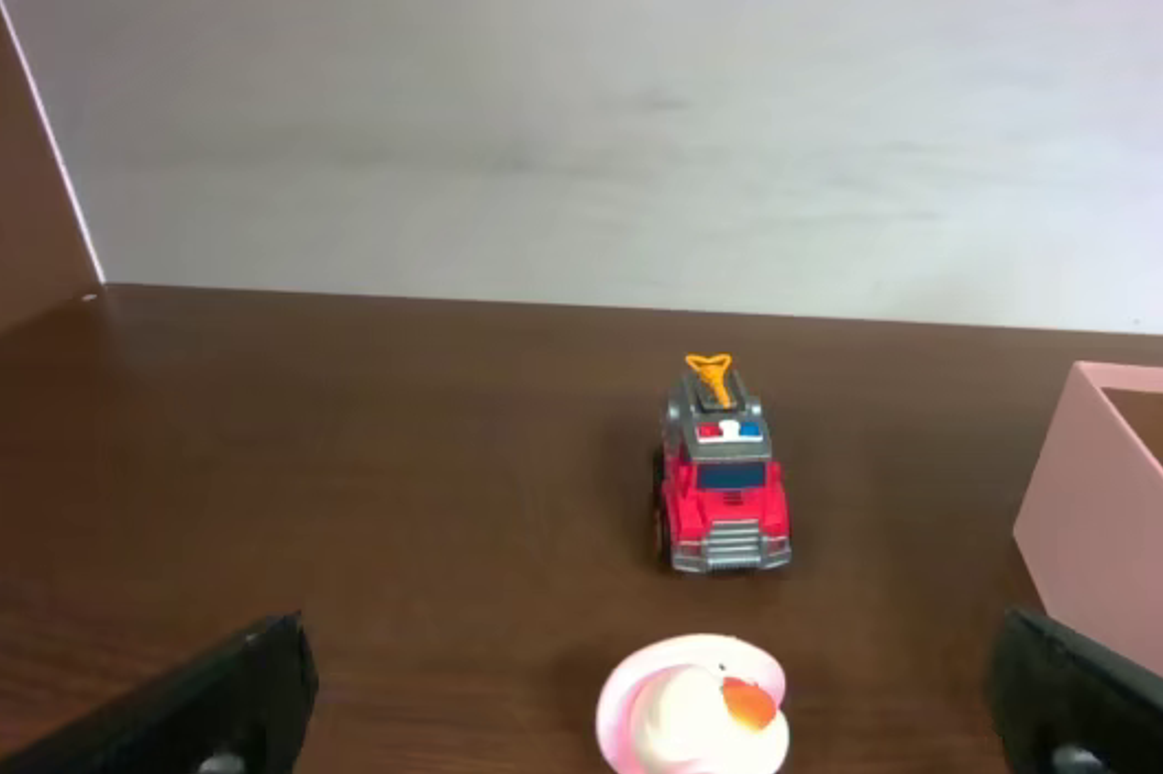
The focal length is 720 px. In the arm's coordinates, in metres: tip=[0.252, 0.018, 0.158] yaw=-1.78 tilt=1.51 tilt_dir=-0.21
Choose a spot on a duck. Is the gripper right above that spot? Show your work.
Duck: pixel (689, 717)
Spot straight below the gripper: below the image
Error right in the image ≈ 0.016 m
Error up in the image ≈ 0.081 m
Image right, in the arm's axes = (cos(yaw), sin(yaw)) = (cos(-1.78), sin(-1.78)) = (-0.208, -0.978)
Image up, in the arm's axes = (-sin(yaw), cos(yaw)) = (0.978, -0.208)
Move = error right × image right + error up × image up = 0.016 × (-0.208, -0.978) + 0.081 × (0.978, -0.208) = (0.076, -0.032) m
Target = tip + move = (0.252, 0.018) + (0.076, -0.032) = (0.328, -0.014) m
Length of the move = √(0.076² + (-0.032)²) = 0.082 m
Lined up (within 0.02 m)? 0.082 ≥ 0.02, so no
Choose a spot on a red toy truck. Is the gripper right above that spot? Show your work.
Red toy truck: pixel (724, 515)
Spot straight below the gripper: below the image
Error right in the image ≈ 0.036 m
Error up in the image ≈ 0.198 m
Image right, in the arm's axes = (cos(yaw), sin(yaw)) = (cos(-1.78), sin(-1.78)) = (-0.208, -0.978)
Image up, in the arm's axes = (-sin(yaw), cos(yaw)) = (0.978, -0.208)
Move = error right × image right + error up × image up = 0.036 × (-0.208, -0.978) + 0.198 × (0.978, -0.208) = (0.186, -0.076) m
Target = tip + move = (0.252, 0.018) + (0.186, -0.076) = (0.438, -0.058) m
Length of the move = √(0.186² + (-0.076)²) = 0.201 m
Lined up (within 0.02 m)? 0.201 ≥ 0.02, so no
